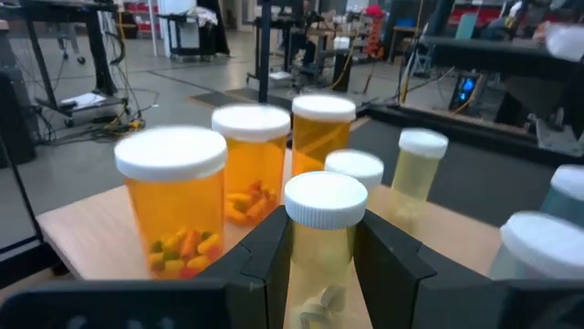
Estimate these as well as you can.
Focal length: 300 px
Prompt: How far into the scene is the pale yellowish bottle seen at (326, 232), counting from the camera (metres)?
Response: ~0.088 metres.

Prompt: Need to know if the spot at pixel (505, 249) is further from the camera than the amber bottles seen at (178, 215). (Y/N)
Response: N.

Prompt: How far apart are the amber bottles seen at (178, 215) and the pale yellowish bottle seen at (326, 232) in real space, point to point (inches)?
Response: ~2.7 inches.

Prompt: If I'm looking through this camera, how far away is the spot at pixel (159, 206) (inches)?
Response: ~4.8 inches.

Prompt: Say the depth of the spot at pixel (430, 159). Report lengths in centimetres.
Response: ~16.9 centimetres.

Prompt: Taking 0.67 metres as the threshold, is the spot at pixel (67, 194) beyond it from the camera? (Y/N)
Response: Y.

